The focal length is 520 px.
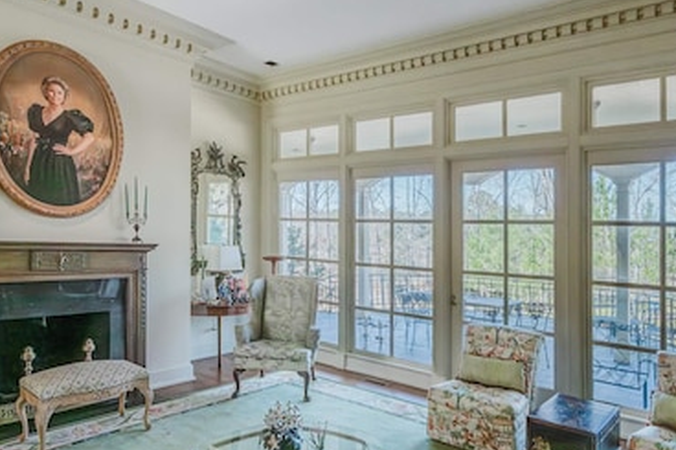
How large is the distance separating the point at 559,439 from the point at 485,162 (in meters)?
2.37

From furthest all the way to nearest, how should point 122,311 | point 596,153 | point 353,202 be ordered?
point 353,202, point 122,311, point 596,153

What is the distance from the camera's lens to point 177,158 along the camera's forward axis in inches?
197

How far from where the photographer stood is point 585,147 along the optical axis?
373 cm

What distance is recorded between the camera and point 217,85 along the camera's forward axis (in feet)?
19.2

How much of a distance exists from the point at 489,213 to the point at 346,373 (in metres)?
2.18

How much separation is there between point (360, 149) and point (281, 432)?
3473 mm

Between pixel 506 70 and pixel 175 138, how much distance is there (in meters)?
3.01

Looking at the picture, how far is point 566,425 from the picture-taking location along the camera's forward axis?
2766mm

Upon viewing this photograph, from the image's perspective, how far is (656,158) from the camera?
343cm

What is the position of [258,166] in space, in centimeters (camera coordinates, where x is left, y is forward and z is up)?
(90, 625, 68)

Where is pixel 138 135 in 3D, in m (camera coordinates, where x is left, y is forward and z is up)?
(1.69, 4.74, 0.77)

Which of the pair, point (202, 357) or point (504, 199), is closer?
point (504, 199)

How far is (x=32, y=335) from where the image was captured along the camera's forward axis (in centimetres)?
412

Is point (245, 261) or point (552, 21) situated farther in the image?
point (245, 261)

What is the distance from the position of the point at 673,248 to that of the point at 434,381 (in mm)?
2289

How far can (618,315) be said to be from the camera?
357 cm

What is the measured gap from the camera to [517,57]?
162 inches

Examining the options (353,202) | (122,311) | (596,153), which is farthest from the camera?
(353,202)

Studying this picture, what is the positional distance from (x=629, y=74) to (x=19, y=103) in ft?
14.5

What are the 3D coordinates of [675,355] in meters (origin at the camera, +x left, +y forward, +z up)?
(-1.96, 2.76, -0.75)

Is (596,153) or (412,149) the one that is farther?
(412,149)

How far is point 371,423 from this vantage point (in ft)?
12.5
